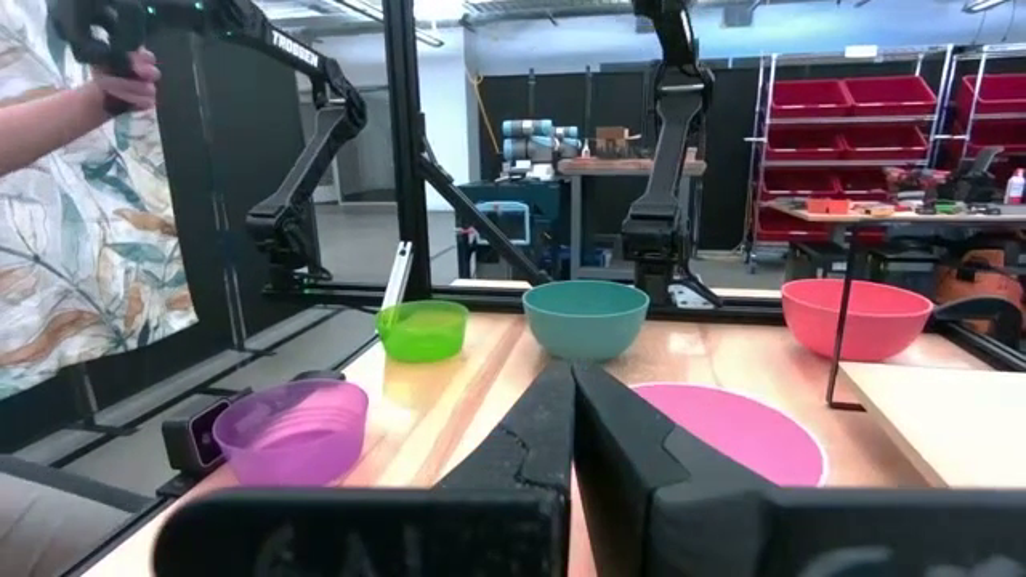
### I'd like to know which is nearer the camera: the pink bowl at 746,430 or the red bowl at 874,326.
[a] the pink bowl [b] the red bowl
a

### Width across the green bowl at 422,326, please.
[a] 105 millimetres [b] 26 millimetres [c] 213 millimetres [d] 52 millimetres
a

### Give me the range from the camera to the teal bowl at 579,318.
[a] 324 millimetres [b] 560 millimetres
b

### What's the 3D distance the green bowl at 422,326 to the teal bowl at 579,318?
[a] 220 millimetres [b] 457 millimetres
a

